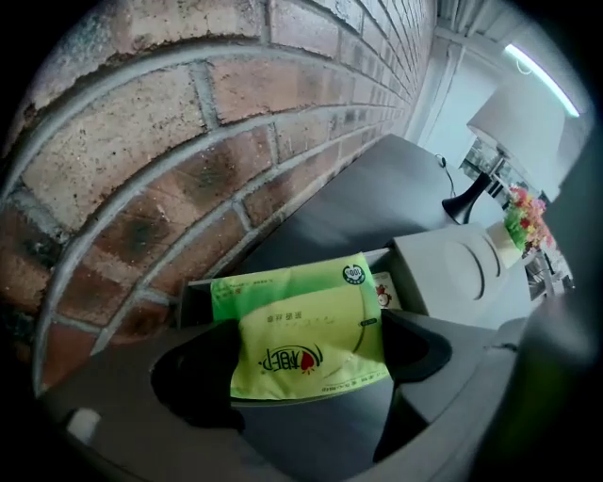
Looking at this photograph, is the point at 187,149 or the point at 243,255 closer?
the point at 187,149

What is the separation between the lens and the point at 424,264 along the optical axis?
0.113 m

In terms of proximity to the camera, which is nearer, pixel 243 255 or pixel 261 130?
pixel 261 130

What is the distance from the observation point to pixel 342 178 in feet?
0.979

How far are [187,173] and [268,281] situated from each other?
101mm

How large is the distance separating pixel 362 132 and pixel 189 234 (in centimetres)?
42.0

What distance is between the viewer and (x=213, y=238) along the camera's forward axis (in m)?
0.131

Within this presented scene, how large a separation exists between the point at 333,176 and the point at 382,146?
1.189 feet

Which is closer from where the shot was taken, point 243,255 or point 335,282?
point 335,282

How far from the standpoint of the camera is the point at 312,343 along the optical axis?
9.4 cm

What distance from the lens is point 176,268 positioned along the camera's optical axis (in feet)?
0.348

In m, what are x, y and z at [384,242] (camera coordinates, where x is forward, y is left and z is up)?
(0.210, -0.129, 0.001)

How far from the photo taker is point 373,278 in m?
0.158

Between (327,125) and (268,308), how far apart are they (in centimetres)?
24.7

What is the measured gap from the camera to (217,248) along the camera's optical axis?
141 mm

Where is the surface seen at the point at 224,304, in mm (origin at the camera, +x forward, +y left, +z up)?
(102, 65, -51)

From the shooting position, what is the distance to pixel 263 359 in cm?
8.8

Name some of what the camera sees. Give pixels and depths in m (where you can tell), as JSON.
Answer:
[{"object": "green tissue pack", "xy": [306, 354], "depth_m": 0.089}, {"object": "box", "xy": [453, 274]}]
